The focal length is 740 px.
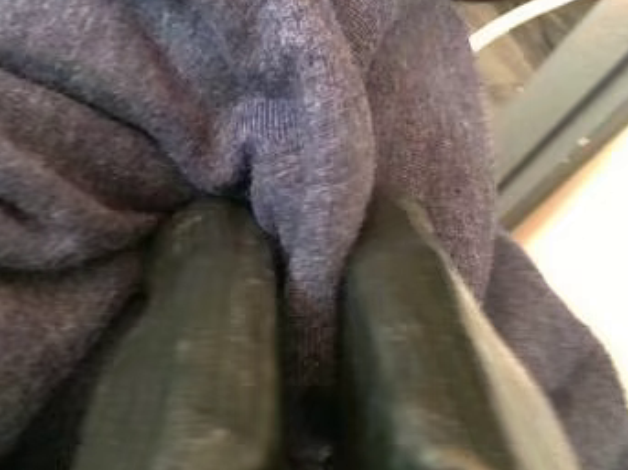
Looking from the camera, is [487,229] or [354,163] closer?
[354,163]

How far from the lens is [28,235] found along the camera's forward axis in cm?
7.1

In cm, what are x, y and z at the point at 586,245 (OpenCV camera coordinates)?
(26.1, 0.9, 75.4)

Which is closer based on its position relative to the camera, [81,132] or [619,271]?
[81,132]

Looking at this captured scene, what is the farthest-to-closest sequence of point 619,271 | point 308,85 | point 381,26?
1. point 619,271
2. point 381,26
3. point 308,85

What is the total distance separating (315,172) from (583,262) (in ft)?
2.413

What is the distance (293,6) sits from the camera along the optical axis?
71 millimetres

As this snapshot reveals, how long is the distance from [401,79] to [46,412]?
0.063m

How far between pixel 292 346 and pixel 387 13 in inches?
1.81

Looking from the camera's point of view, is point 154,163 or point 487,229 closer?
point 154,163

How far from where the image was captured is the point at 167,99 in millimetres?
77

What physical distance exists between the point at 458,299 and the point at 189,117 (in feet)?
0.108

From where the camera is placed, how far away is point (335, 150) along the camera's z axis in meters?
0.072

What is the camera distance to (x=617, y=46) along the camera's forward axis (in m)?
0.608

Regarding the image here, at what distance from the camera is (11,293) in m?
0.071

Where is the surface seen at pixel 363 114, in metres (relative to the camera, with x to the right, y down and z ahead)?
(0.005, -0.012, 0.075)

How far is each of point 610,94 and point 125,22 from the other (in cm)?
63.0

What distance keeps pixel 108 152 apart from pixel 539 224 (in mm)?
749

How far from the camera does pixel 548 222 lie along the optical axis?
775 mm

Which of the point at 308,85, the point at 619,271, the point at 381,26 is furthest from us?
the point at 619,271

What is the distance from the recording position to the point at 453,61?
0.364 feet

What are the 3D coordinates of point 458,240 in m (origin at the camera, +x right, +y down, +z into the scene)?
(0.020, 0.001, 0.110)

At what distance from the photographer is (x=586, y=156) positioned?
2.294 ft
